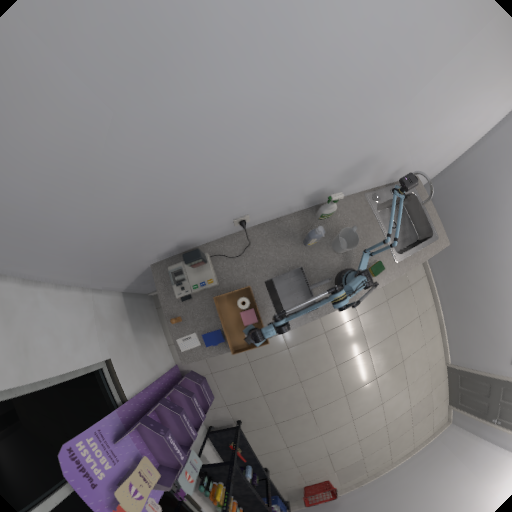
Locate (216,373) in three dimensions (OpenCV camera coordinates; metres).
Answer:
(-0.394, 1.173, 1.859)

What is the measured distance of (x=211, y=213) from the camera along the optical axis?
86.0 cm

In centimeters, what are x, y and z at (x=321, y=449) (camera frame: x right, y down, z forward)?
(76.2, 225.0, 163.4)

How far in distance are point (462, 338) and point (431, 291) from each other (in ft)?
2.49

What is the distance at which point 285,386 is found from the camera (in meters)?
1.83

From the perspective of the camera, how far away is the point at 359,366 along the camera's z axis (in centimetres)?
185.0

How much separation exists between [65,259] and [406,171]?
6.631ft

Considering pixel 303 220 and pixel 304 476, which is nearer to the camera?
pixel 303 220

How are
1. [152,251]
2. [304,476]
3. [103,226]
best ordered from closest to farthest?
[103,226]
[152,251]
[304,476]

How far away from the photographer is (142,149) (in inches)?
15.52

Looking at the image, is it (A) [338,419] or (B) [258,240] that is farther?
(A) [338,419]

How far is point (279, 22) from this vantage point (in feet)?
0.65

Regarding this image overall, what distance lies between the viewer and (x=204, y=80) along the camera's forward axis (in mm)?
291

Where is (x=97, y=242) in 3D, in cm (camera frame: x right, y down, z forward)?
(-62.4, -5.3, 66.6)

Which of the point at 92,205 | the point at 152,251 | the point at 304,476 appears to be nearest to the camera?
the point at 92,205

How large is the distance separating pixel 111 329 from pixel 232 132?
1.43 meters

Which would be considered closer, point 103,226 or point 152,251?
point 103,226

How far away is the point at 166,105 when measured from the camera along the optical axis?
0.31 m

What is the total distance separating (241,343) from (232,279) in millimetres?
353

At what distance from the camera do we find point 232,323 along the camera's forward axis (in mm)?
1087

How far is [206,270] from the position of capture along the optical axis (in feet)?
3.57

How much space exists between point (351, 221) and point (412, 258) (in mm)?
523

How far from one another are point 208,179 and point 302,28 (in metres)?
0.50
